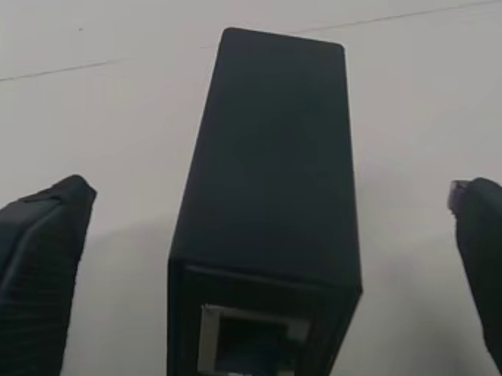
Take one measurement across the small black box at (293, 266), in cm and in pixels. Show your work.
Real size ≈ 2.2 cm
Opposite edges: (171, 248), (361, 276)
Apparent size = sqrt((361 - 171)^2 + (276 - 248)^2) = 192 px
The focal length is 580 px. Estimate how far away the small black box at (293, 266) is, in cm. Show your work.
Depth = focal length * real size / apparent size = 580 * 2.2 / 192 = 6.6 cm
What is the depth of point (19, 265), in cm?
7.0
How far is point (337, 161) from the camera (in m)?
0.08
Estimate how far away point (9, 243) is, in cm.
7.1
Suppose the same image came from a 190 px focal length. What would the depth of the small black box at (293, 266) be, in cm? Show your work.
Depth = focal length * real size / apparent size = 190 * 2.2 / 192 = 2.2 cm
